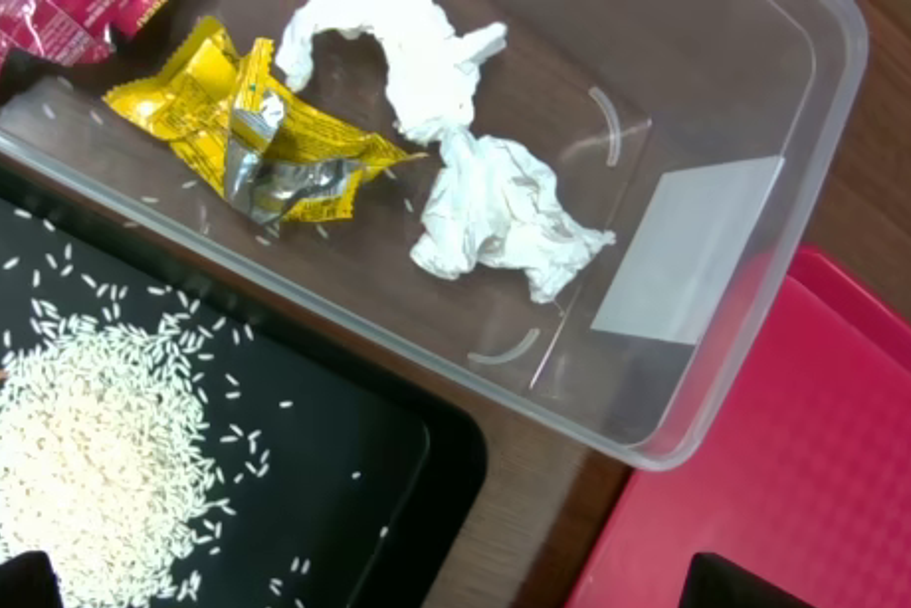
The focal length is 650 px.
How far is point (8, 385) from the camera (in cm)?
24.5
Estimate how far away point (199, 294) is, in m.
0.261
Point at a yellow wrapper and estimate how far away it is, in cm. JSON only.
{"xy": [284, 159], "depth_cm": 24.2}
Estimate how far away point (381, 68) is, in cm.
27.7
